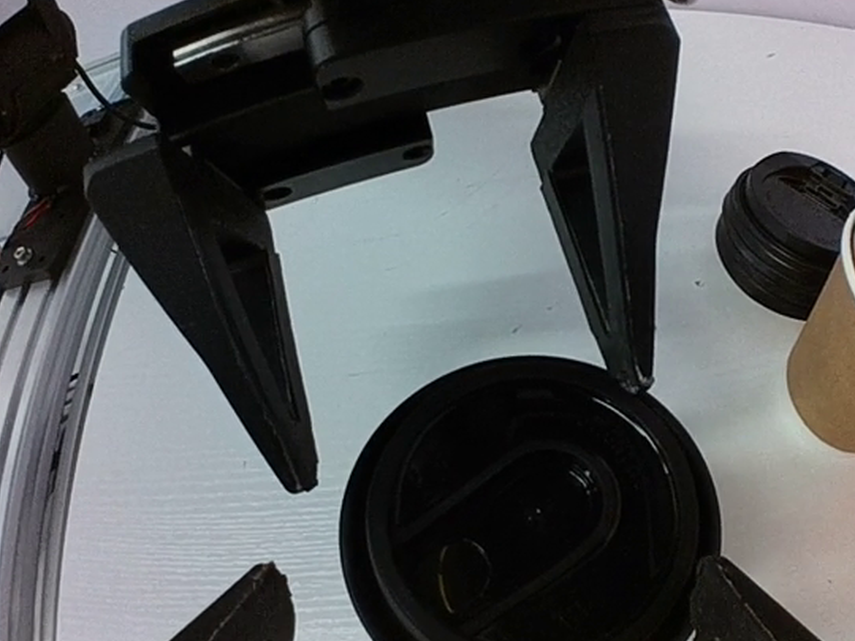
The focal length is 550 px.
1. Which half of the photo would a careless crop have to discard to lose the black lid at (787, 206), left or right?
Right.
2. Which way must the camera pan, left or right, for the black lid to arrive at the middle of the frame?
Right.
